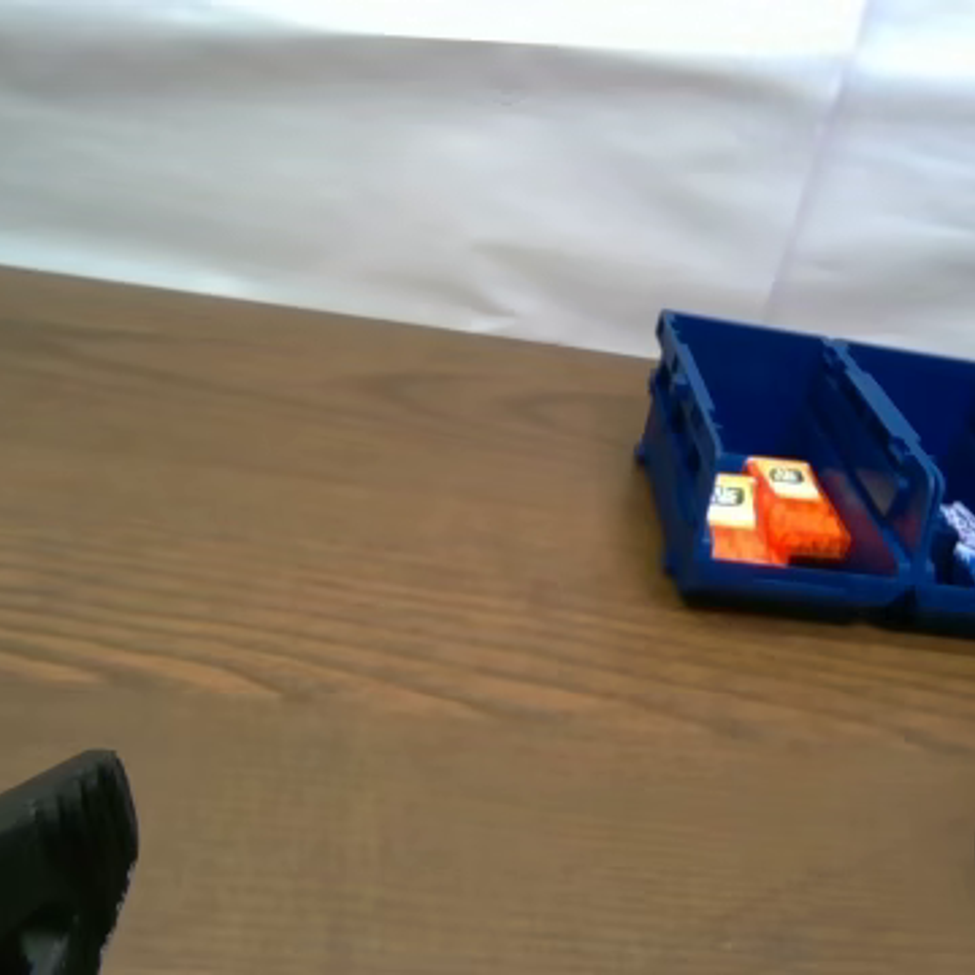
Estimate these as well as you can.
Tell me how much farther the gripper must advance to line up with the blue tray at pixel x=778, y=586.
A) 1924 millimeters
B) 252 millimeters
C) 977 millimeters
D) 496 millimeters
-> B
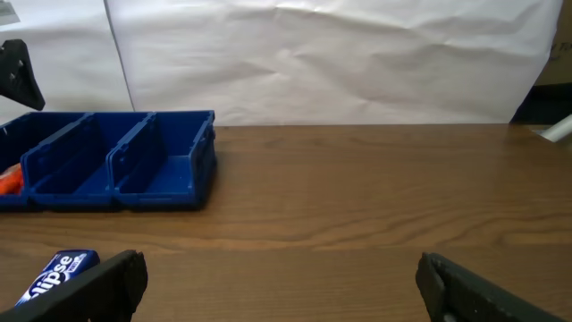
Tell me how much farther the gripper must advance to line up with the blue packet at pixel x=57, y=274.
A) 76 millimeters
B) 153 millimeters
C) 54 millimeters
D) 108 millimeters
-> D
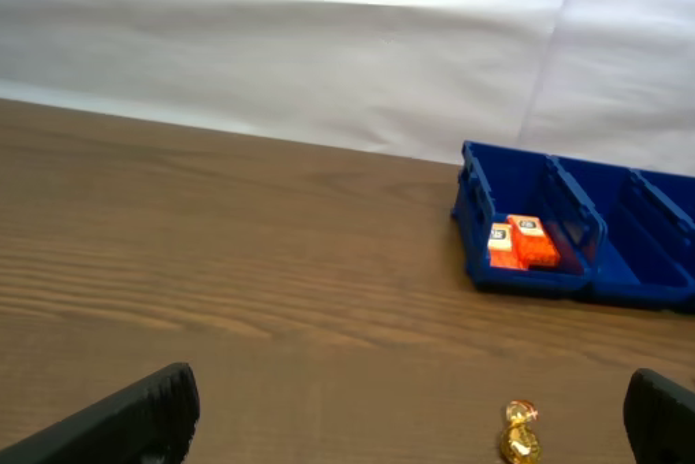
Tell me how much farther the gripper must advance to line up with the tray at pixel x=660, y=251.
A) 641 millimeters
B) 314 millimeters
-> B
